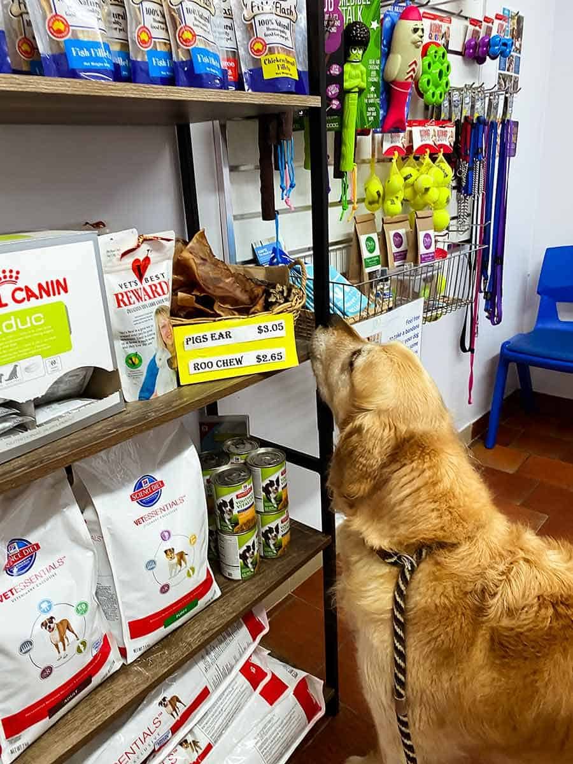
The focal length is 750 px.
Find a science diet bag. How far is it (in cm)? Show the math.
Location: (153, 530)
Opposite edges: (142, 434), (163, 635)
Span in the image = √((163 - 142)² + (635 - 434)²) = 202 px
True span ≈ 30.2 cm
Distance from the camera = focal length × true span / span in the image = 750 × 30.2 / 202 = 112.1 cm
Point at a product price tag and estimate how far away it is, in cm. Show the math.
Location: (234, 347)
Opposite edges: (178, 356), (294, 339)
Span in the image = √((294 - 178)² + (356 - 339)²) = 117 px
True span ≈ 17.5 cm
Distance from the camera = focal length × true span / span in the image = 750 × 17.5 / 117 = 112.2 cm
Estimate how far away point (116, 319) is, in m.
1.018
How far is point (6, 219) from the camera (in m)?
1.139
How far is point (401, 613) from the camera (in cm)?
111.1
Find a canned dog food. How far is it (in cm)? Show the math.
Location: (233, 499)
Opposite edges: (232, 465), (236, 532)
Span in the image = √((236 - 232)² + (532 - 465)²) = 67 px
True span ≈ 11.5 cm
Distance from the camera = focal length × true span / span in the image = 750 × 11.5 / 67 = 128.7 cm
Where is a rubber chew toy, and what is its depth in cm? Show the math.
Location: (352, 88)
Opposite edges: (346, 171), (358, 21)
Span in the image = √((358 - 346)² + (171 - 21)²) = 150 px
True span ≈ 29.0 cm
Distance from the camera = focal length × true span / span in the image = 750 × 29.0 / 150 = 145.0 cm
